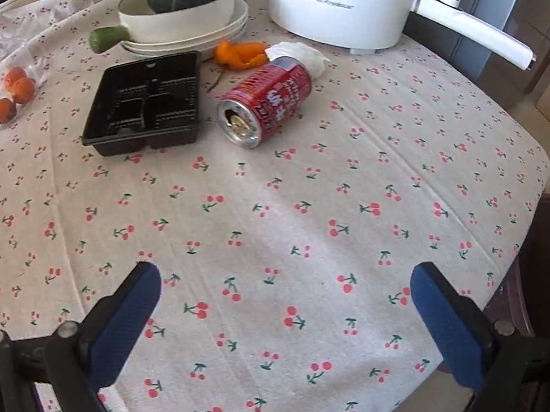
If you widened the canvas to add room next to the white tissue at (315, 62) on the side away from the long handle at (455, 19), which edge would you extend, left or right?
left
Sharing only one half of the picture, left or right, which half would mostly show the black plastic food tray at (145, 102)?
left
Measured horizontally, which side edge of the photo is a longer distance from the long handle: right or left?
left
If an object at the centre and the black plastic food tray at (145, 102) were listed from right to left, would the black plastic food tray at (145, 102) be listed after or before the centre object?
after
